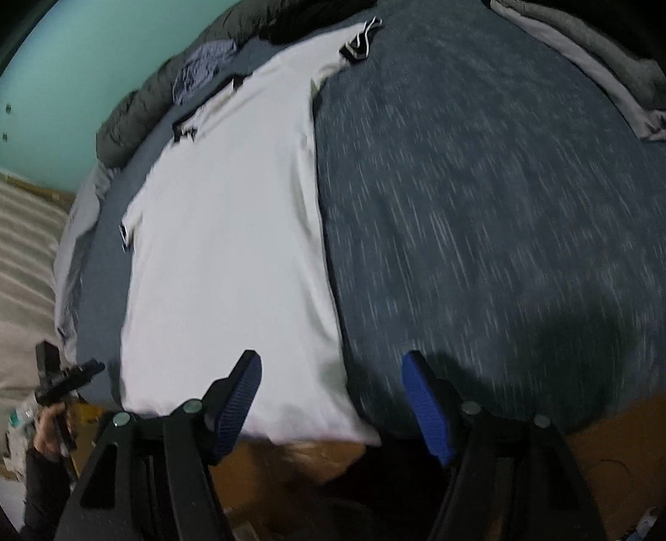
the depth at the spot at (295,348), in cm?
about 18.2 cm
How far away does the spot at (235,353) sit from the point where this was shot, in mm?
about 214 mm
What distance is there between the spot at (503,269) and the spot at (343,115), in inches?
about 9.0 in
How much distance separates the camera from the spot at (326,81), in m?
about 0.303 m
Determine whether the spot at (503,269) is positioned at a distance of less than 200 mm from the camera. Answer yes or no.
yes
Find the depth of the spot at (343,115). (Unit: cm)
about 25.6 cm
